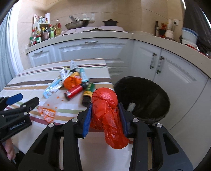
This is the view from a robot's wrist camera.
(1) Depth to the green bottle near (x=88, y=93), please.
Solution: From the viewpoint of this photo, the green bottle near (x=88, y=93) is 18.5 cm away.
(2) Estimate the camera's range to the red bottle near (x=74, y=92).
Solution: The red bottle near (x=74, y=92) has a depth from the camera of 19.7 cm.
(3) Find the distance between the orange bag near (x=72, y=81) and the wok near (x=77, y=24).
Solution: The orange bag near (x=72, y=81) and the wok near (x=77, y=24) sit about 83.0 cm from each other.
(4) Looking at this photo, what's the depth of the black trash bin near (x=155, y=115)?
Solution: The camera sees the black trash bin near (x=155, y=115) at a depth of 31.9 cm.
